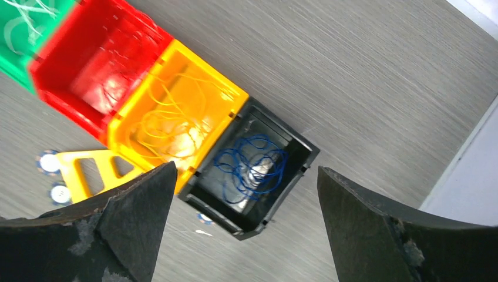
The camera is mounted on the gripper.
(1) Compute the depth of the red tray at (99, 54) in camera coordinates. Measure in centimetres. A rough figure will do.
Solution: Around 38 centimetres
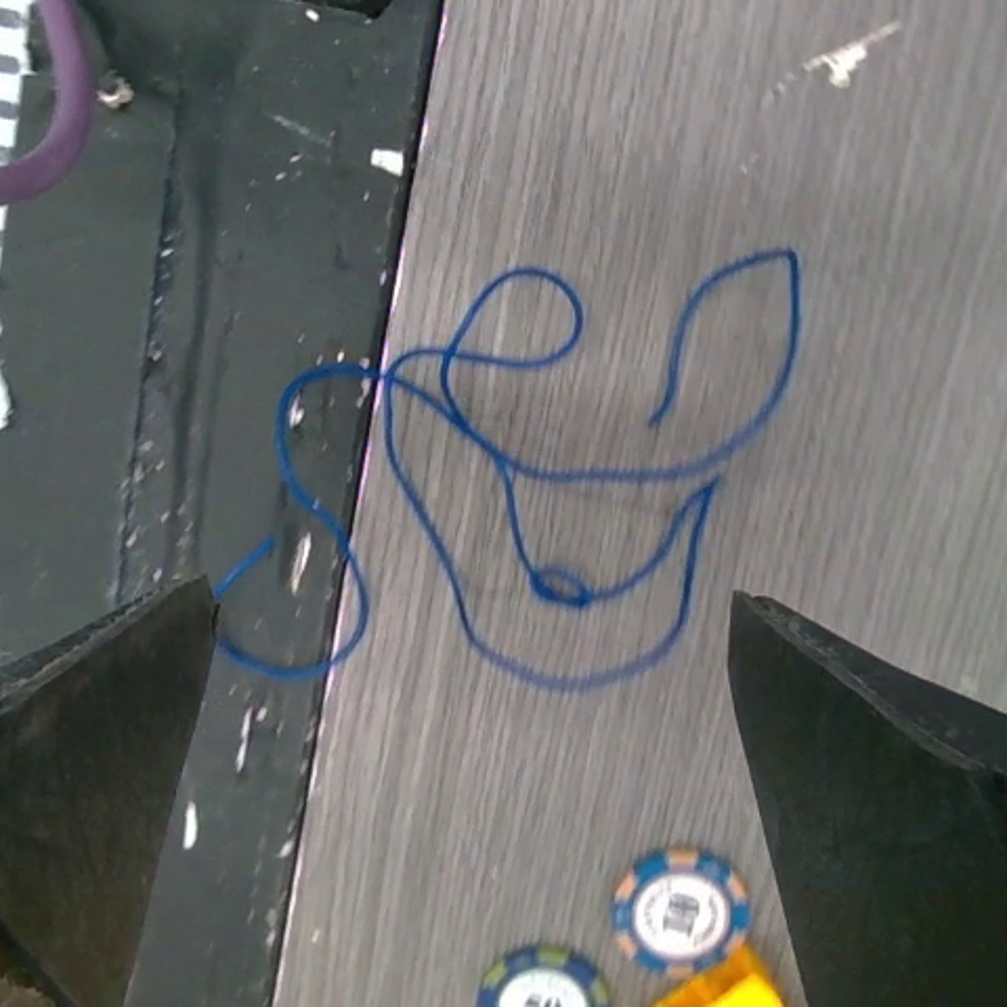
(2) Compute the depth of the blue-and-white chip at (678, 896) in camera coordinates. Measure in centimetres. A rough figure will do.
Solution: Around 26 centimetres
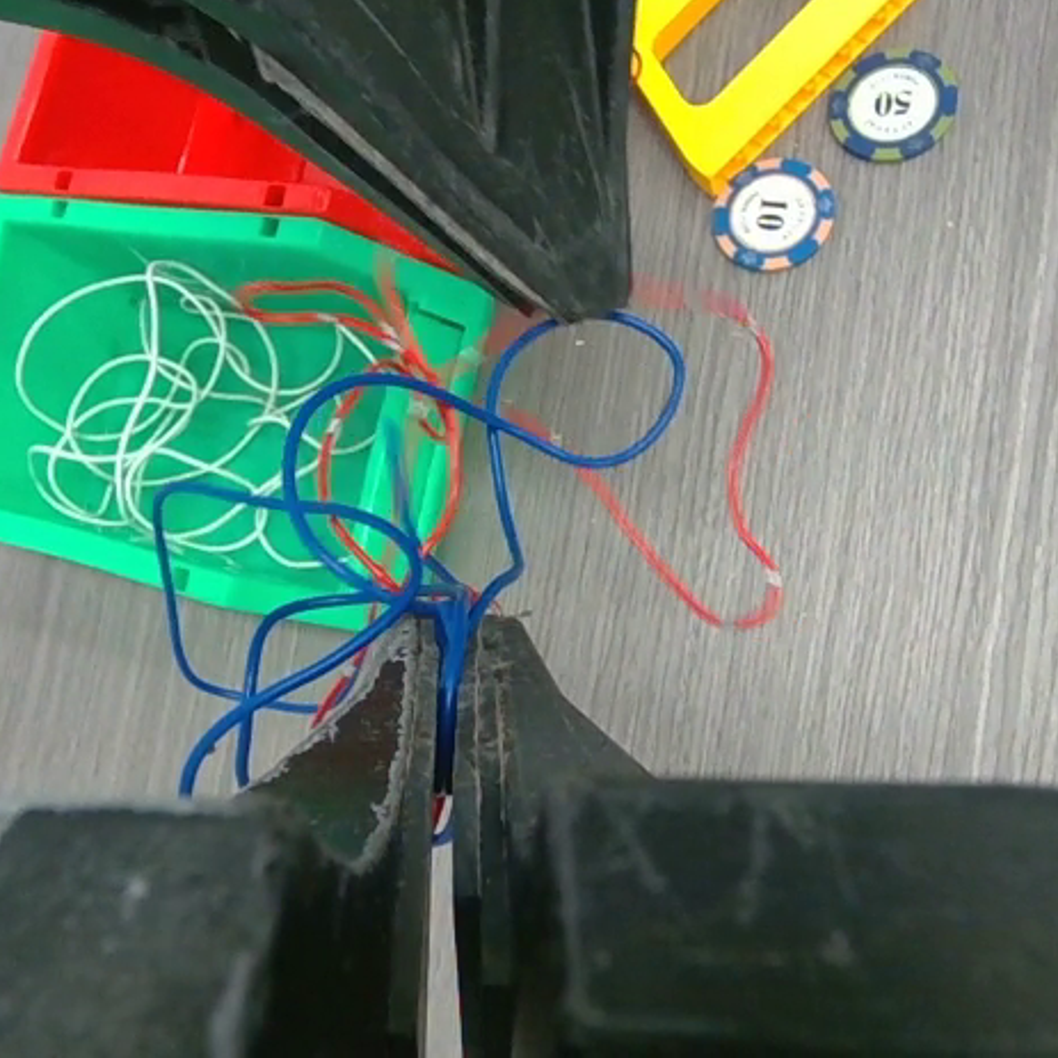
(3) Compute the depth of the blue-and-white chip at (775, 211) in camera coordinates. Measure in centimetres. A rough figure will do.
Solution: Around 33 centimetres
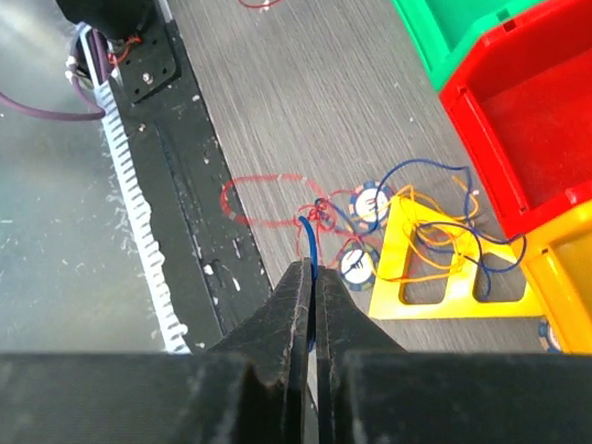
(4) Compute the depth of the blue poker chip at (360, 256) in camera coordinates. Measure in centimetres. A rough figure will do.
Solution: Around 39 centimetres
